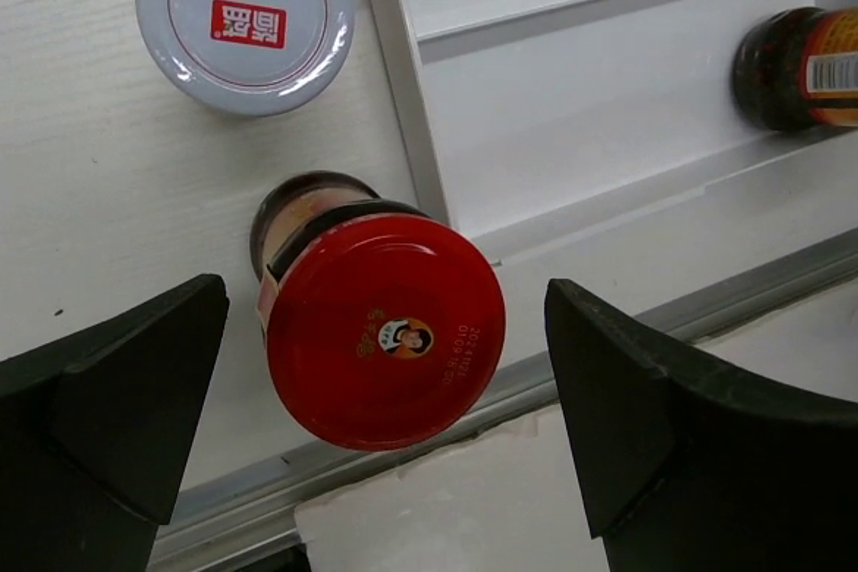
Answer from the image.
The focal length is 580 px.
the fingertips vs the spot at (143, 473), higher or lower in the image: higher
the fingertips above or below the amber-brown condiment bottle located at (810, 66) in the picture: below
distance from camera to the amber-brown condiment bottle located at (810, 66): 280 mm
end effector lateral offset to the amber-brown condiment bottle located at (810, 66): 205 mm right
